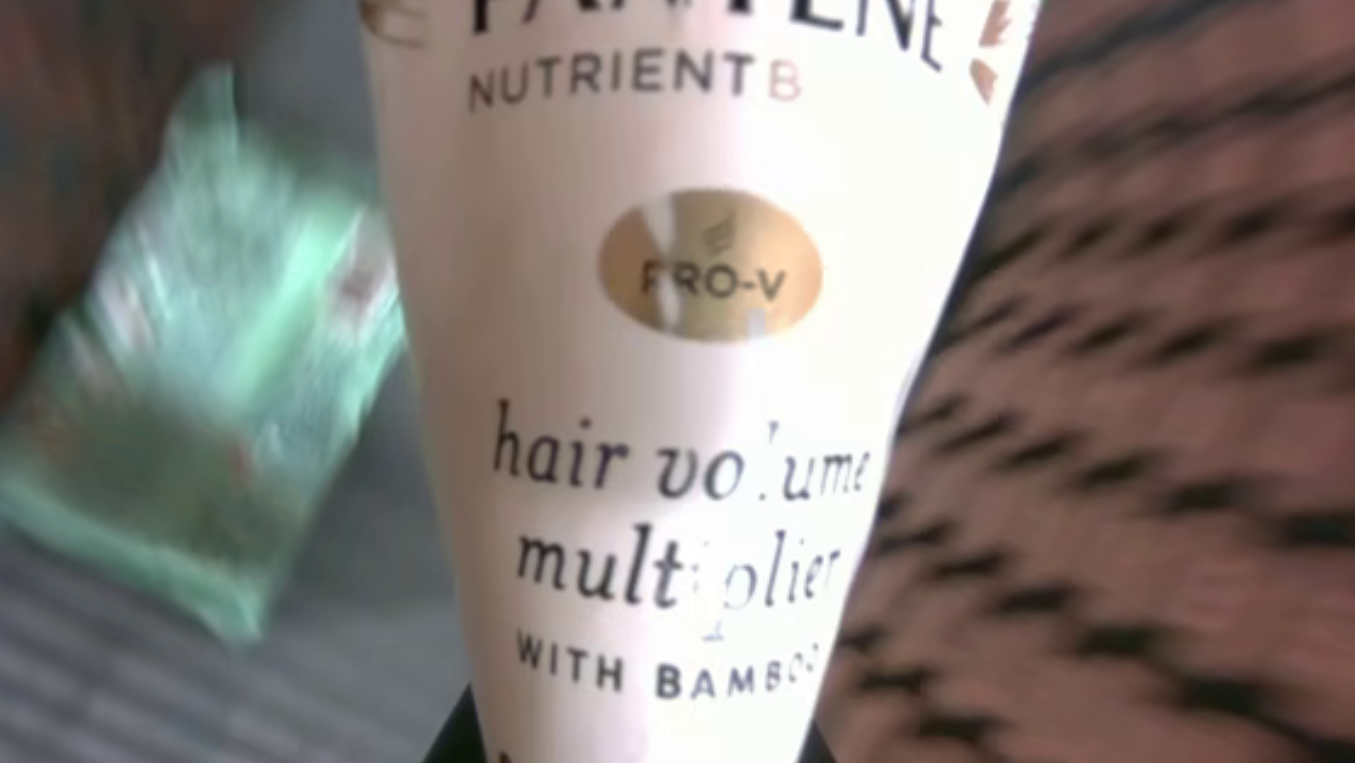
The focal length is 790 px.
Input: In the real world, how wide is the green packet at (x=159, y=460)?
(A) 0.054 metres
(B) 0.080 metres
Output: B
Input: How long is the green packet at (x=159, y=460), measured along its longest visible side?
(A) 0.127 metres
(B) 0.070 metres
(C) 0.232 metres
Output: A
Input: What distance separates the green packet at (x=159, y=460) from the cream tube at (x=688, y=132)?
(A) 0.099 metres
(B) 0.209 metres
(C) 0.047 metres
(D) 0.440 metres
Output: B
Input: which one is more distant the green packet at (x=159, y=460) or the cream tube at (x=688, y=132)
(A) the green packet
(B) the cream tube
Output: A
